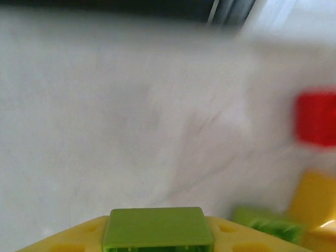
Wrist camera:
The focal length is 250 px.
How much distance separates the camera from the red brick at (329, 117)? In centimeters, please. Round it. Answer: 14 centimeters
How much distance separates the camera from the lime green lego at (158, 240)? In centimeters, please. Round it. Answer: 7 centimeters
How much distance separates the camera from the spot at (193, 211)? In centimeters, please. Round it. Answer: 8 centimeters
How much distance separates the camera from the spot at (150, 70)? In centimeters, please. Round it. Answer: 14 centimeters
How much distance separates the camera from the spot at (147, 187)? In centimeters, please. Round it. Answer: 14 centimeters
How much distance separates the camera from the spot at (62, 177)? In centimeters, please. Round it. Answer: 14 centimeters
